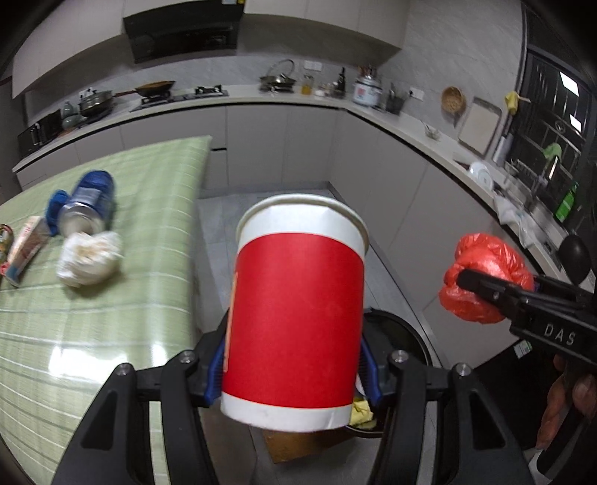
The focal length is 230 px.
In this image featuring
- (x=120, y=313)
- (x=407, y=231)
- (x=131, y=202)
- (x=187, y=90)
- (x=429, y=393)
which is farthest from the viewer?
(x=187, y=90)

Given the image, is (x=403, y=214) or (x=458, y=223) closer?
(x=458, y=223)

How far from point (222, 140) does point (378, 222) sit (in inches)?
46.47

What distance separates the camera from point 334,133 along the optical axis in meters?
1.564

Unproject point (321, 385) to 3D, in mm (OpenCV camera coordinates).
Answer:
(9, 40, 61)

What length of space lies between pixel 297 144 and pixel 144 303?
1.661 m

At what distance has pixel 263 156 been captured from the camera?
1579 mm

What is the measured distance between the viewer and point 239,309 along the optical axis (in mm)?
72

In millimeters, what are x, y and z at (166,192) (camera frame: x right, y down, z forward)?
(-169, -84, 266)

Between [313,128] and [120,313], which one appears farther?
[313,128]

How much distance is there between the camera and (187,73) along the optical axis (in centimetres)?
128.7

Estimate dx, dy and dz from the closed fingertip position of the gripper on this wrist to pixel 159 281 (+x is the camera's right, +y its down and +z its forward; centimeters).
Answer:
(-11.6, -1.2, 4.4)

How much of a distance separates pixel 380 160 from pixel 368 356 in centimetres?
137.7

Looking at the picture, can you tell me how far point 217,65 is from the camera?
1.320 m

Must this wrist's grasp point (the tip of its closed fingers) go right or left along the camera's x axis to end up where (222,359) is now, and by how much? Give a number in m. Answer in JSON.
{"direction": "left", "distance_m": 0.025}

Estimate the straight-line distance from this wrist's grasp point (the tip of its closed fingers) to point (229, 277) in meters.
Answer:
1.148

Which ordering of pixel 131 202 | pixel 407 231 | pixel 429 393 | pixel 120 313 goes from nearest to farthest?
pixel 429 393, pixel 120 313, pixel 131 202, pixel 407 231

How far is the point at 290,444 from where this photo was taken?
1.305 ft

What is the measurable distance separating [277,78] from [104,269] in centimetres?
192.4

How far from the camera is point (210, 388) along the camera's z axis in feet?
0.203

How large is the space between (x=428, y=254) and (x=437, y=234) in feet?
0.406

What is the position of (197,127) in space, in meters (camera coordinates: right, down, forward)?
(-0.625, -0.840, 1.254)

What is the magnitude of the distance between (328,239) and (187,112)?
1561 millimetres

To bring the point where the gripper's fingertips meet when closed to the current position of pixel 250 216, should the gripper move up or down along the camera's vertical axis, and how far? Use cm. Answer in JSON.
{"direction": "up", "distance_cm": 5.0}

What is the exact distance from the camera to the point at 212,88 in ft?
4.206

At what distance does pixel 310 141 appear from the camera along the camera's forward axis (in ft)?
5.156

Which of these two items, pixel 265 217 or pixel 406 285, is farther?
pixel 406 285
